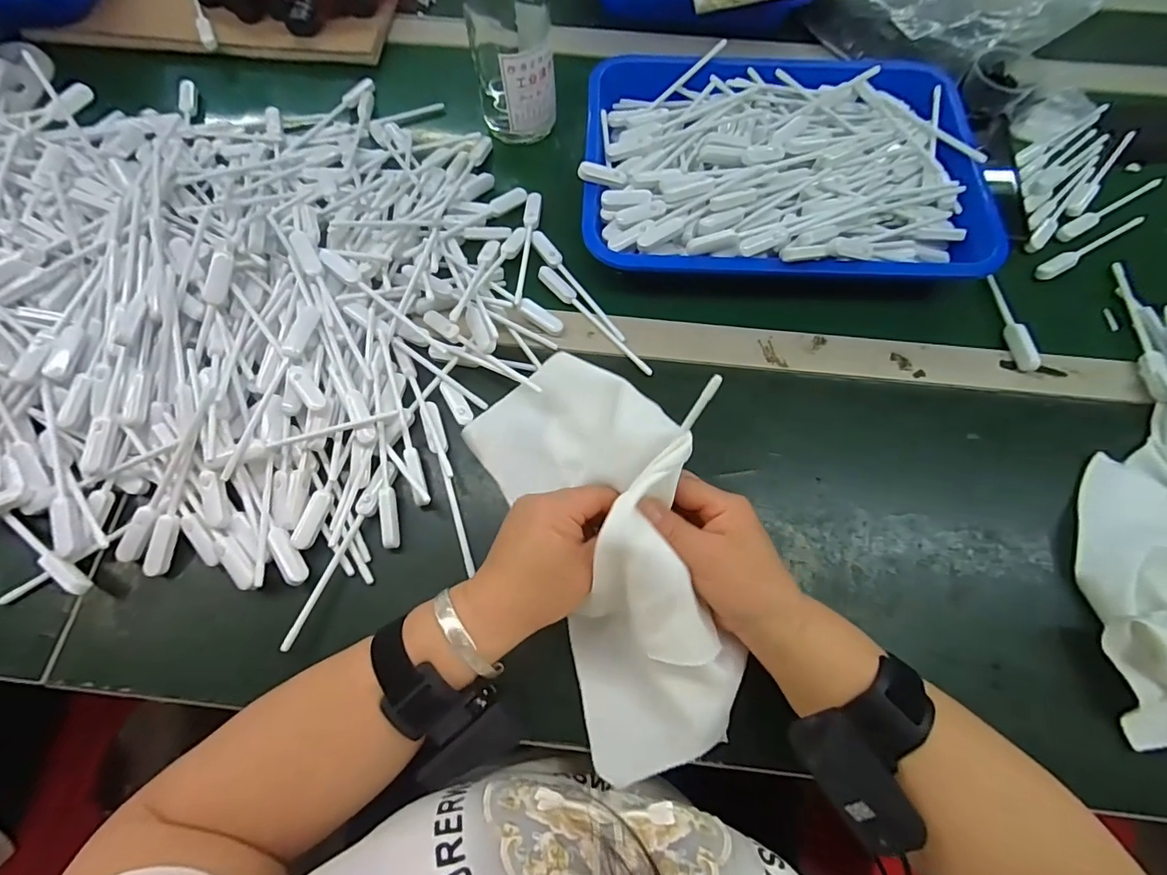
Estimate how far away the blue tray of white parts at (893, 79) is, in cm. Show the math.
Edges: (581, 201), (1000, 212)
Physical size ≈ 39.9 cm
Size in pixels = √((1000 - 581)² + (212 - 201)²) = 419 px
Focal length ≈ 490 px
Distance from the camera = focal length × physical size / size in pixels = 490 × 39.9 / 419 = 46.7 cm
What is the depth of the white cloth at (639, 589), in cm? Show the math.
Edges: (555, 353), (714, 748)
Physical size ≈ 28.0 cm
Size in pixels = √((714 - 555)² + (748 - 353)²) = 426 px
Distance from the camera = focal length × physical size / size in pixels = 490 × 28.0 / 426 = 32.2 cm
